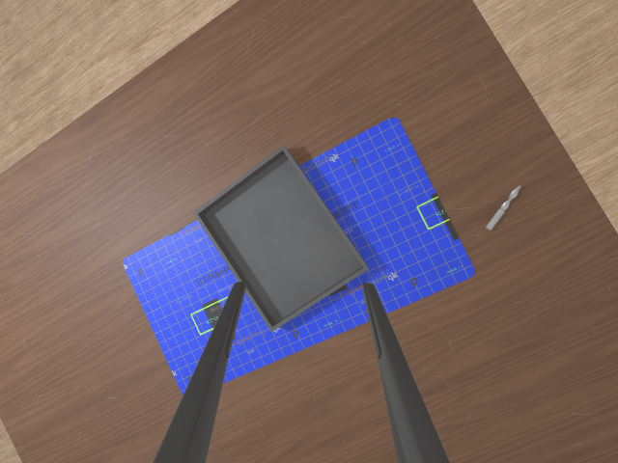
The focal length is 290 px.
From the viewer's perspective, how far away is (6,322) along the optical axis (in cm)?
50.6

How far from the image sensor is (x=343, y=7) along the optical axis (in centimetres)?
41.0

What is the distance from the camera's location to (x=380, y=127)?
1.330 feet

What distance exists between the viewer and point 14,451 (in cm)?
141.5

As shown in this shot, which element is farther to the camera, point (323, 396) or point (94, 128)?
point (94, 128)

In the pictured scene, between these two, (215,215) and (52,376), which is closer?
(215,215)

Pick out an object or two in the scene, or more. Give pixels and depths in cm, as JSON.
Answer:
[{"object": "tray", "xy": [280, 239], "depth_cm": 42.7}]

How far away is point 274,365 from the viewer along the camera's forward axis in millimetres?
439

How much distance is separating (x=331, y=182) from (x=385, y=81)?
0.16 metres

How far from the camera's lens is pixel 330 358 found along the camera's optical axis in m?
0.43

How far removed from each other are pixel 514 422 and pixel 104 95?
5.593ft

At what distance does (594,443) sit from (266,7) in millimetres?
739

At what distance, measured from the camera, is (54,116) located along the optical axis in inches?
52.36

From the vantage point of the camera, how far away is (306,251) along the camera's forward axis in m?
0.42

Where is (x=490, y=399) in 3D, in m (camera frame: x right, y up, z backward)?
(0.244, -0.227, -0.396)

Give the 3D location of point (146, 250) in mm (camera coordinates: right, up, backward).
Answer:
(-256, -30, -462)

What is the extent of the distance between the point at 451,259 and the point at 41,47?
6.230 ft
